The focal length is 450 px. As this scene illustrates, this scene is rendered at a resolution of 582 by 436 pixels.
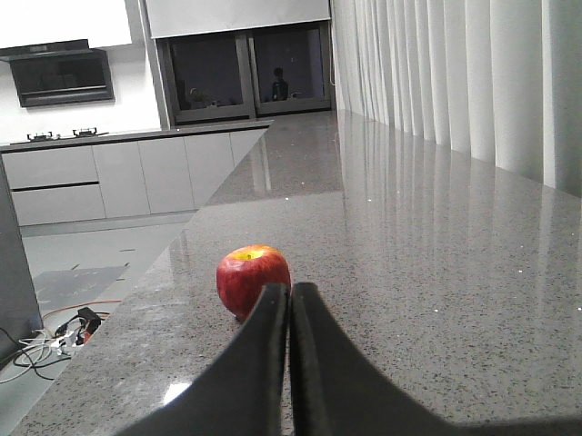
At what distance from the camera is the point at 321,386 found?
7.5 cm

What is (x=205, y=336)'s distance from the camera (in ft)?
1.361

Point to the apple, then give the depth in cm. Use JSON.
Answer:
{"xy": [248, 278], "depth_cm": 40.5}

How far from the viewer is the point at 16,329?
214.6 centimetres

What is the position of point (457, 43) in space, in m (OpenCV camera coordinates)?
(0.417, -0.402, 1.127)

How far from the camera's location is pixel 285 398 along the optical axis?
33.9 centimetres

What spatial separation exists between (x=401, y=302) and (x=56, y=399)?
12.09 inches

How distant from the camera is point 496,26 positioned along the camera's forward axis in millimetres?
870

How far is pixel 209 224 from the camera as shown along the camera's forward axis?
797 millimetres

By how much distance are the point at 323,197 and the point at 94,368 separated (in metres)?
0.590

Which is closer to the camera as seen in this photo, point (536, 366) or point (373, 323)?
point (536, 366)

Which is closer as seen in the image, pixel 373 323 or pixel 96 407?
pixel 96 407

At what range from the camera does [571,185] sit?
76.9 cm

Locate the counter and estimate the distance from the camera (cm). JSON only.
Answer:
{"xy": [409, 272], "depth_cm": 50.3}

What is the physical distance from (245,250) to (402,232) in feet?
0.922

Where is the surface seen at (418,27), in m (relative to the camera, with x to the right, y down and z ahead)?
(0.402, -0.553, 1.415)

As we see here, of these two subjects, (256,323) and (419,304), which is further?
(419,304)

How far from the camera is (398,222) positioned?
0.692 meters

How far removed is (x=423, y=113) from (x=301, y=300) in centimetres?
147.9
